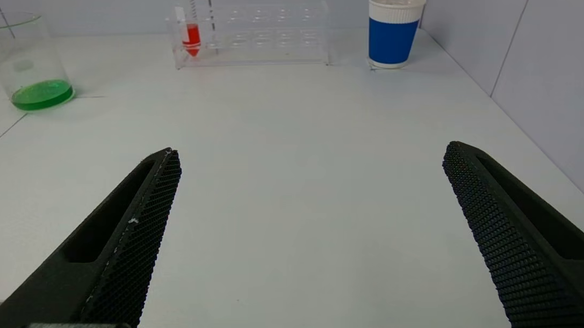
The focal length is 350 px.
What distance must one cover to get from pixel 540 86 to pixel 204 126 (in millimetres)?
363

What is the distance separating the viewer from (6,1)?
0.64 meters

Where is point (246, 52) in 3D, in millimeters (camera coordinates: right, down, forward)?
(-71, -171, 540)

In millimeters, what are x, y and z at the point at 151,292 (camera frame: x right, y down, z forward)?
(-97, 89, 237)

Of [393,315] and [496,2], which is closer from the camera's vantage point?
[393,315]

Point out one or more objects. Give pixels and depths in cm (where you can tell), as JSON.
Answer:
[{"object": "blue cup", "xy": [393, 29], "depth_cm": 48.3}, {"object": "beaker", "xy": [27, 60]}]

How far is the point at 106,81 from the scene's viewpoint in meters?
0.51

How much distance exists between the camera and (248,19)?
0.62 m

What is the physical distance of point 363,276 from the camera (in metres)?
0.25

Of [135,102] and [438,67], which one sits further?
[438,67]

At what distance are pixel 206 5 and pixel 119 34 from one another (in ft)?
0.62

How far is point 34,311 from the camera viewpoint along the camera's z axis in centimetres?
6.3

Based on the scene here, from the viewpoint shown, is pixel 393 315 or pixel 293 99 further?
pixel 293 99

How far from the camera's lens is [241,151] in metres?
0.37

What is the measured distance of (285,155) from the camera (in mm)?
361

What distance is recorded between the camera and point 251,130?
0.40m

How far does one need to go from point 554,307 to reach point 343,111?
37.0cm

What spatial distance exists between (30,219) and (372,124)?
348mm
